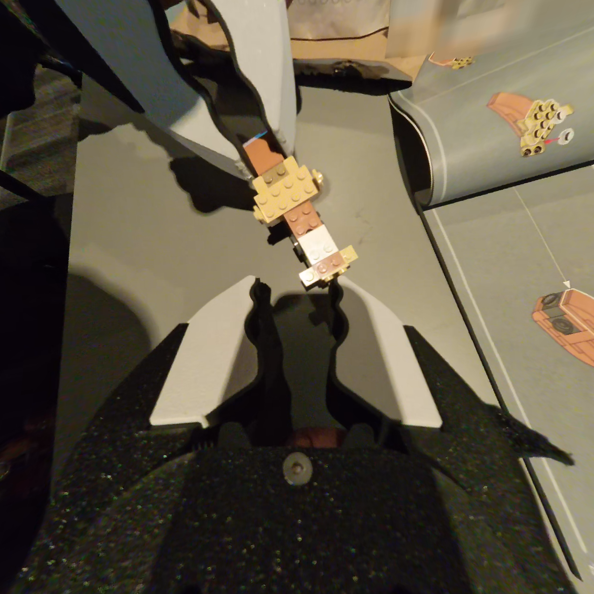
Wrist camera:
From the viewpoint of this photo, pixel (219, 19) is 10 cm away.
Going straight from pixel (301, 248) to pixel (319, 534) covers 12 cm.
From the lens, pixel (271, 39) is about 10 cm away.
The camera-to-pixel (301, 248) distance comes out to 14 cm.
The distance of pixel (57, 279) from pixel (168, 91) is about 24 cm.
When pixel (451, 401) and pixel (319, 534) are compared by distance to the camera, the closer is pixel (319, 534).
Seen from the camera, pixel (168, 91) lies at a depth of 10 cm.
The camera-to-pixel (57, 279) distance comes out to 24 cm.
